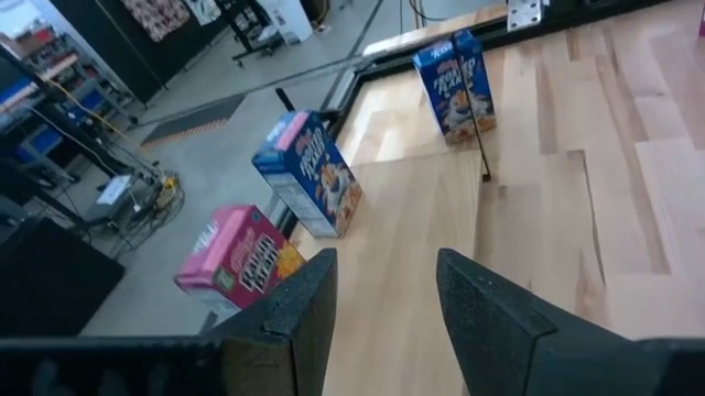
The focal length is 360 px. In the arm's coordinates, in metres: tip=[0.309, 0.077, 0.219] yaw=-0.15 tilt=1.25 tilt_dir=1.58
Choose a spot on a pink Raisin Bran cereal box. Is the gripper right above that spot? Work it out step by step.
Pink Raisin Bran cereal box: pixel (243, 259)
Spot straight below the gripper: below the picture
Gap right in the picture ≈ -0.135 m
Gap up in the picture ≈ 0.103 m
Picture right, in the arm's axes = (cos(yaw), sin(yaw)) = (cos(-0.15), sin(-0.15)) = (0.989, -0.149)
Picture up, in the arm's axes = (-sin(yaw), cos(yaw)) = (0.149, 0.989)
Move = gap right · picture right + gap up · picture up = -0.135 · (0.989, -0.149) + 0.103 · (0.149, 0.989) = (-0.118, 0.122) m
New position = tip + move = (0.309, 0.077) + (-0.118, 0.122) = (0.191, 0.199) m
Length of the move = √((-0.118)² + 0.122²) = 0.170 m
Lined up (within 0.02 m)? 0.170 ≥ 0.02, so no
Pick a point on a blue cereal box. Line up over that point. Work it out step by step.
Blue cereal box: pixel (300, 164)
Spot straight below the gripper: below the picture
Gap right in the picture ≈ -0.102 m
Gap up in the picture ≈ 0.207 m
Picture right, in the arm's axes = (cos(yaw), sin(yaw)) = (cos(-0.15), sin(-0.15)) = (0.989, -0.149)
Picture up, in the arm's axes = (-sin(yaw), cos(yaw)) = (0.149, 0.989)
Move = gap right · picture right + gap up · picture up = -0.102 · (0.989, -0.149) + 0.207 · (0.149, 0.989) = (-0.070, 0.220) m
New position = tip + move = (0.309, 0.077) + (-0.070, 0.220) = (0.239, 0.297) m
Length of the move = √((-0.070)² + 0.220²) = 0.231 m
Lined up before moving (within 0.02 m)? 0.231 ≥ 0.02, so no
